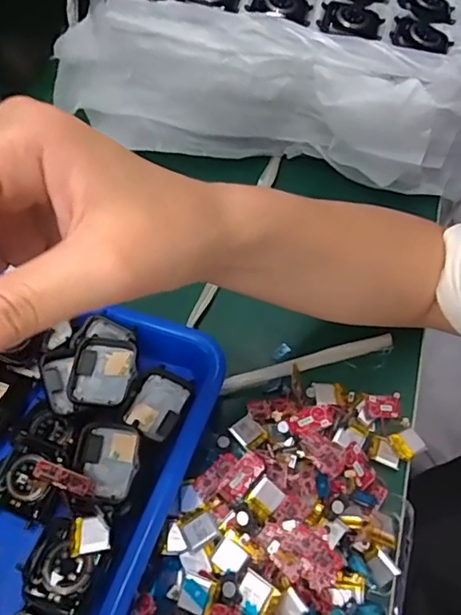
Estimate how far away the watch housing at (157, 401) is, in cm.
32.9
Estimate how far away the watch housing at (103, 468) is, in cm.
29.9
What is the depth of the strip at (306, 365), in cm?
37.7
